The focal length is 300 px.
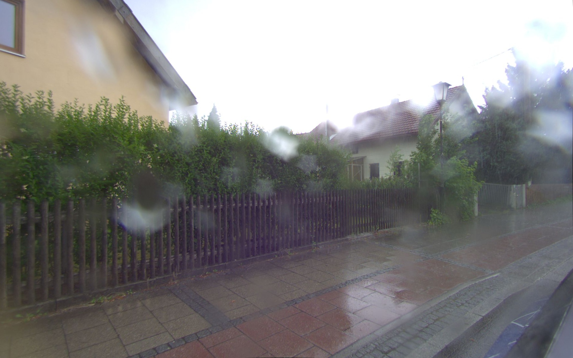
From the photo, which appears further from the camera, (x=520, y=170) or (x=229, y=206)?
(x=520, y=170)

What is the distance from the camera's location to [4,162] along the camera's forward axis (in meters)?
2.95

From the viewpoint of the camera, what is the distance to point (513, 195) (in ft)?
42.9

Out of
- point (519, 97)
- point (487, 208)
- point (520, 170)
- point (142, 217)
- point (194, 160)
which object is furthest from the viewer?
point (519, 97)

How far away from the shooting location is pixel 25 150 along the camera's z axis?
10.1 ft

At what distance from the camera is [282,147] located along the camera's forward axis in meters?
5.40

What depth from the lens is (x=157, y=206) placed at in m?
3.80

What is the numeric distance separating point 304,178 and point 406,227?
373 cm

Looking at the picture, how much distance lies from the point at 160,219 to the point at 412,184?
8019 mm

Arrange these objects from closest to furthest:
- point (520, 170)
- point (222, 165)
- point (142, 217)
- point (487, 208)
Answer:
point (142, 217) < point (222, 165) < point (487, 208) < point (520, 170)

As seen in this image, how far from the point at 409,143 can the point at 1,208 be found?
19029 millimetres

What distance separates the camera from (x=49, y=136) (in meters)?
3.20

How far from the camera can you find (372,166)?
20846 mm

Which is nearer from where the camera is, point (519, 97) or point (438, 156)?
point (438, 156)

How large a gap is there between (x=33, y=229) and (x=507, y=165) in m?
16.7

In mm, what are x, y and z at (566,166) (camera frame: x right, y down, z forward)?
(17343, -527, 18077)

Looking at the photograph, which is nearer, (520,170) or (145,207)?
(145,207)

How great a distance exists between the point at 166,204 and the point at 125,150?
0.83m

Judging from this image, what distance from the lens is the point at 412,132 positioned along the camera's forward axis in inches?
690

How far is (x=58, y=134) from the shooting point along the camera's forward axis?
335 centimetres

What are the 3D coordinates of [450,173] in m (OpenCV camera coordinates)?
(5.27, -0.05, 9.32)

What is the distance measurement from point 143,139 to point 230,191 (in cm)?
150

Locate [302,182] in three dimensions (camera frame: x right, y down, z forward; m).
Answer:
(0.40, 0.13, 5.85)
